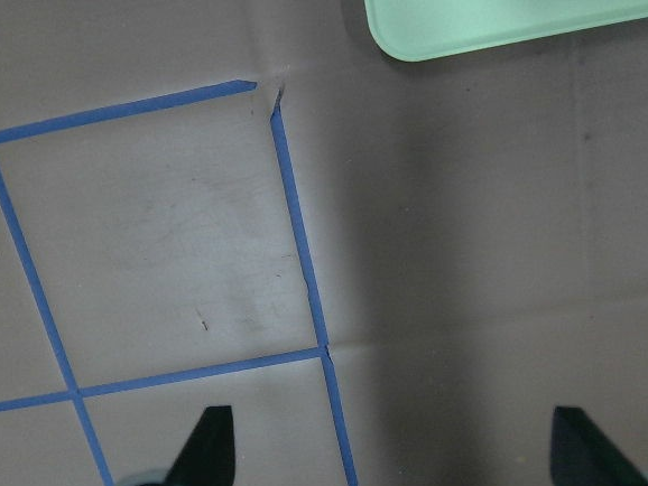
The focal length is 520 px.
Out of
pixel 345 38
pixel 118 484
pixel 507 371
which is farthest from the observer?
pixel 118 484

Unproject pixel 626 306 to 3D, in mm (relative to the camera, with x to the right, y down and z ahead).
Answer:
(268, 56, 453)

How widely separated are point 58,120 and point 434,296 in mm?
347

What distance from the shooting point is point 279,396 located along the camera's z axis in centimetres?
48.7

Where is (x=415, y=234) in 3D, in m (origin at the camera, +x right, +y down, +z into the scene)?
(0.078, -0.007, 0.444)

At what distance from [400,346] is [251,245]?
16.2 centimetres

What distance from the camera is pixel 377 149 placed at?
0.428 meters

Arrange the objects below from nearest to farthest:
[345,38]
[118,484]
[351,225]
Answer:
[345,38], [351,225], [118,484]

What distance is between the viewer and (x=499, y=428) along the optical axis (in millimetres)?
488

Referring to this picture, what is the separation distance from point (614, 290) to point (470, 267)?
13.0 centimetres

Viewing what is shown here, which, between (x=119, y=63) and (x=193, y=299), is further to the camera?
(x=193, y=299)

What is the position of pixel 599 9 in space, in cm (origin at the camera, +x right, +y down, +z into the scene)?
(20.9, -17.8, 39.2)

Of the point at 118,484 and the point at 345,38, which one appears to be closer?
the point at 345,38

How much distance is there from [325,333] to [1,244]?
0.959 ft

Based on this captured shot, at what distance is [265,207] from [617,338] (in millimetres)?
336

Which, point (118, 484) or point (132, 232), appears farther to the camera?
point (118, 484)

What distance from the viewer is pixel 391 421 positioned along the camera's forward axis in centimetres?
49.0

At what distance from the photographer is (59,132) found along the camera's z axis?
1.418ft

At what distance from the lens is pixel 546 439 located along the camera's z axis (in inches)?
19.25

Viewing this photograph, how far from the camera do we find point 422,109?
418 millimetres

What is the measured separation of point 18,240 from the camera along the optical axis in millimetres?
456

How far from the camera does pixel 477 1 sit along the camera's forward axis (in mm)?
394

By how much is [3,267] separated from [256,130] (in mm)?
255
